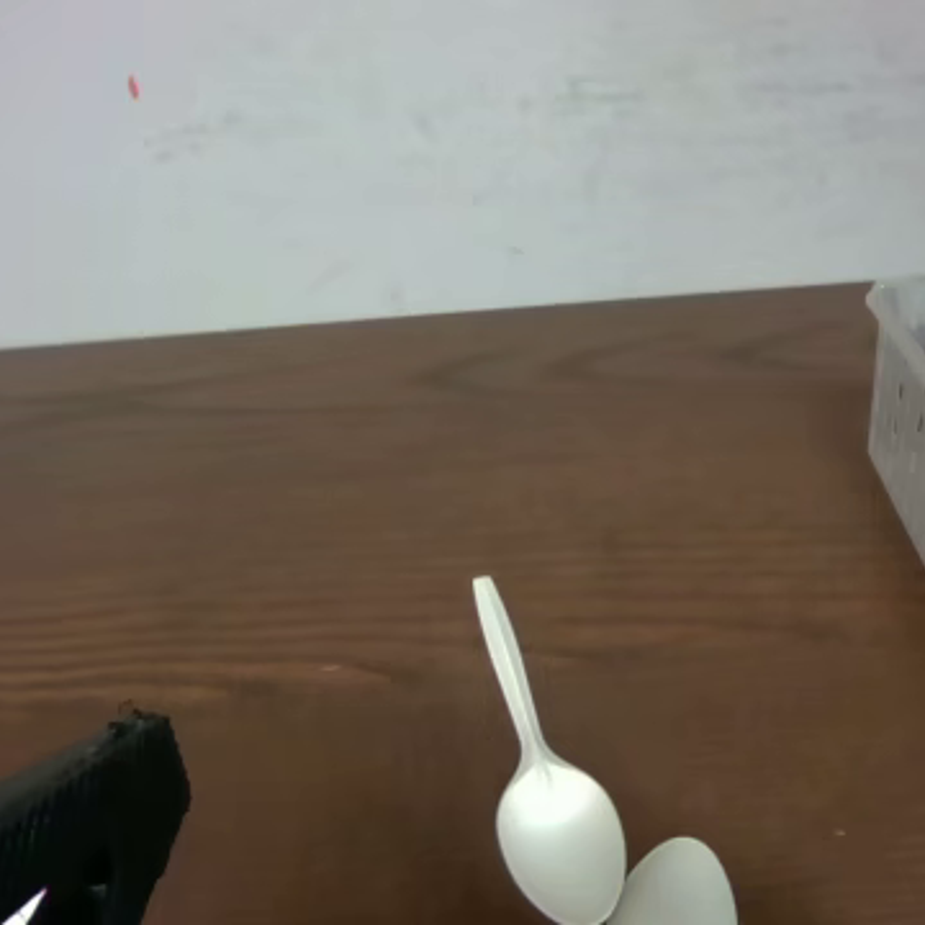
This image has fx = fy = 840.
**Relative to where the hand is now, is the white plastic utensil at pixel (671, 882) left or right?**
right

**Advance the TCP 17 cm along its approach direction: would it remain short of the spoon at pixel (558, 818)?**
no

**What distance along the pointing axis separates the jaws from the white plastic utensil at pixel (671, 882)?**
about 3.8 in

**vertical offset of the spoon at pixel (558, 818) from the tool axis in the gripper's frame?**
5.5 in down

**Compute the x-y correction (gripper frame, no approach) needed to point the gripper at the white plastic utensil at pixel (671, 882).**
1.3 in right / 5.8 in down

